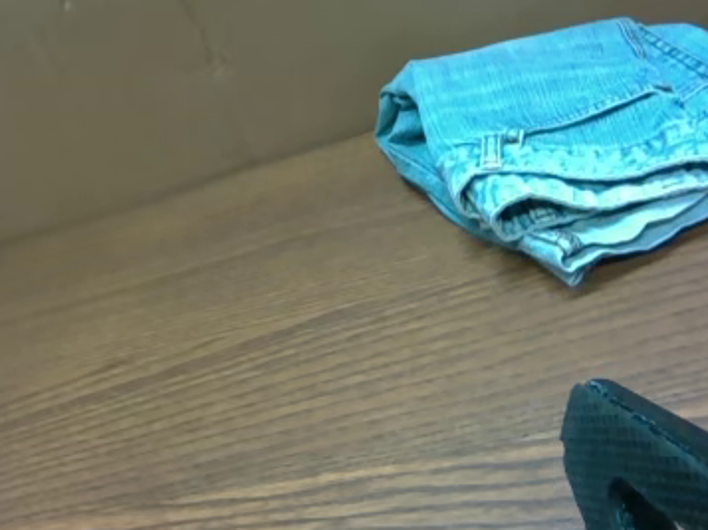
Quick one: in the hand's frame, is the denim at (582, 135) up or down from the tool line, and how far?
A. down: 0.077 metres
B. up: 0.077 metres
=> A.
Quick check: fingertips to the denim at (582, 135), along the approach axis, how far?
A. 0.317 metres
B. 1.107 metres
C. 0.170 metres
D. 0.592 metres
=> A.
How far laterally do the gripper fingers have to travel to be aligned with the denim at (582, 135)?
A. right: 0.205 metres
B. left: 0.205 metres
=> A.
